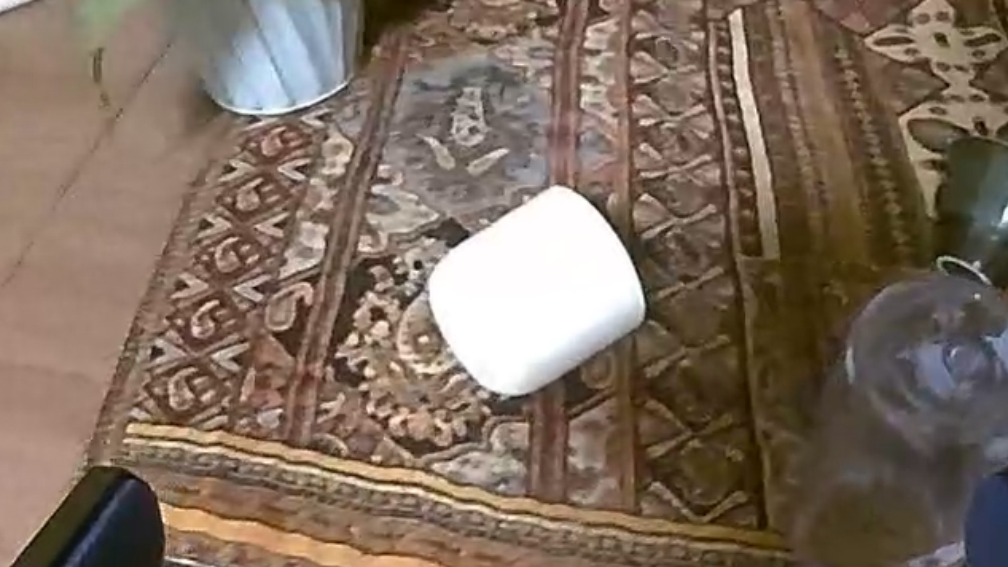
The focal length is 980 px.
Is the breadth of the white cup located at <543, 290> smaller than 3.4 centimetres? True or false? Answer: False.
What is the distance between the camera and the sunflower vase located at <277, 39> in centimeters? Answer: 49.4 centimetres.
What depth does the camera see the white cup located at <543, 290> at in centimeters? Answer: 36.6 centimetres.
